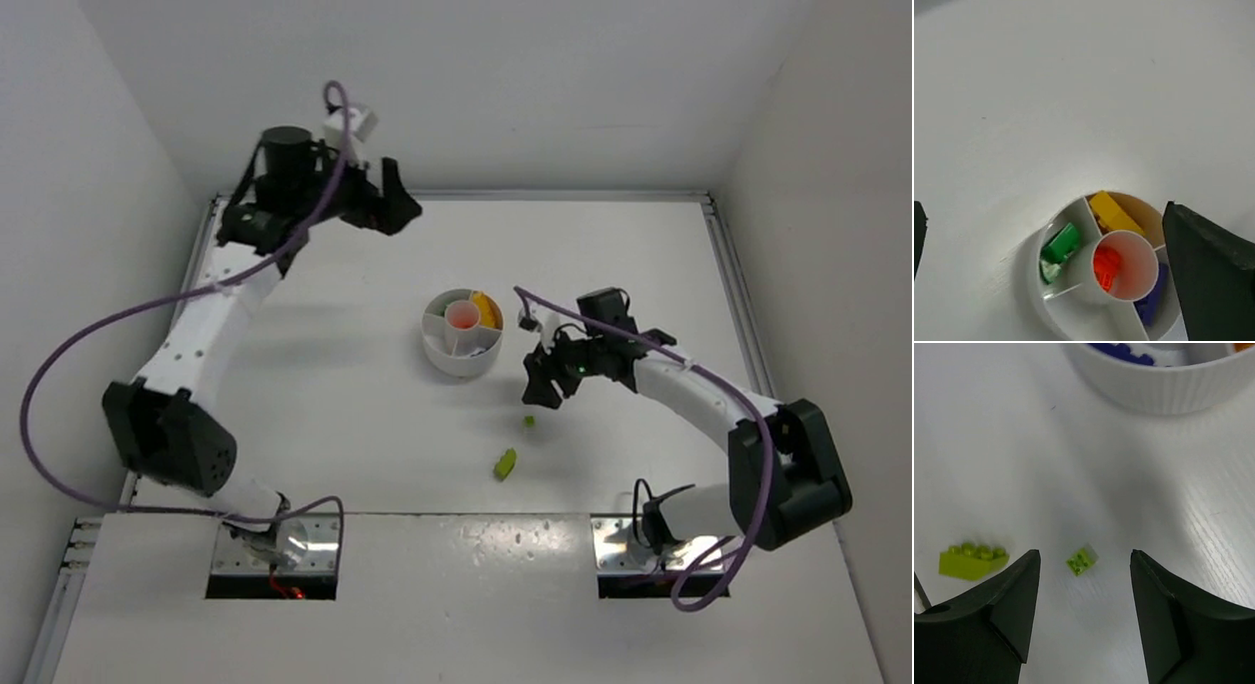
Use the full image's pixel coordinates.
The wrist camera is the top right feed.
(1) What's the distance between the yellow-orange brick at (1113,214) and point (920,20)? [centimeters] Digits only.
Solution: 35.4
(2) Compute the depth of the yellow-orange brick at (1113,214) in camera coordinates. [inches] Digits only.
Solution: 15.3
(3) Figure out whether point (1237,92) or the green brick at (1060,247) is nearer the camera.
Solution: green brick at (1060,247)
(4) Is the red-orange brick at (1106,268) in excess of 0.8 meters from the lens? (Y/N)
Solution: N.
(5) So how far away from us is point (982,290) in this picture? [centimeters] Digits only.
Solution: 44.1
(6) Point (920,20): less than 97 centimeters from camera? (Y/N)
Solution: Y.
